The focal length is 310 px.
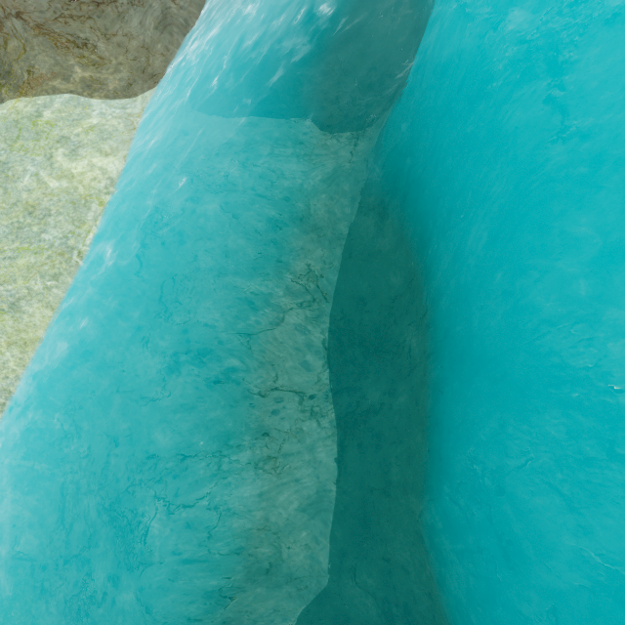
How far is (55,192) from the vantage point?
1088 cm

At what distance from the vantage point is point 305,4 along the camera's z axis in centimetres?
1424

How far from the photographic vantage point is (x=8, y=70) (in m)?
12.7

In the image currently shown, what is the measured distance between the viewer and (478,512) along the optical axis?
168 inches

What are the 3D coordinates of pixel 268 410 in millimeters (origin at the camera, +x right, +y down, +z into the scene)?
(-1405, 3104, 9883)

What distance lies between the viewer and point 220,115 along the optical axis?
12344 millimetres

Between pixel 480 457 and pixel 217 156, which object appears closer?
pixel 480 457

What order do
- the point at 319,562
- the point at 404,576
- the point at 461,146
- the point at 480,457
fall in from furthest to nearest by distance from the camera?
the point at 319,562 > the point at 404,576 > the point at 461,146 > the point at 480,457

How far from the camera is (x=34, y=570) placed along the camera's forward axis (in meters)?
8.61

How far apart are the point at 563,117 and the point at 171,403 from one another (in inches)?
405

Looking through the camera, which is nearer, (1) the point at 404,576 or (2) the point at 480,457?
(2) the point at 480,457

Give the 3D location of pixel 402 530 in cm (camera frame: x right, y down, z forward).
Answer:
(219, 530, 759)

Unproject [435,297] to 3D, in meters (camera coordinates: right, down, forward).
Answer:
(2.77, -0.34, 7.07)

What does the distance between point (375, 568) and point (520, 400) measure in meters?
7.05

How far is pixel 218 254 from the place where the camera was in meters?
10.3

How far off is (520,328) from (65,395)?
38.8 feet

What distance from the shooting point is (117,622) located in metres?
7.55

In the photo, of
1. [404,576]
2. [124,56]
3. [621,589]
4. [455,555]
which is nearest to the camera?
[621,589]

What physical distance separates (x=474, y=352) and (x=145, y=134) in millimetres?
13309

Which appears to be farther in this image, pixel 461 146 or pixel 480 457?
pixel 461 146

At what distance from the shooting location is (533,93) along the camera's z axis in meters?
4.33

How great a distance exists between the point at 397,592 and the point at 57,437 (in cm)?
1035

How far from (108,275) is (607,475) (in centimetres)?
1216
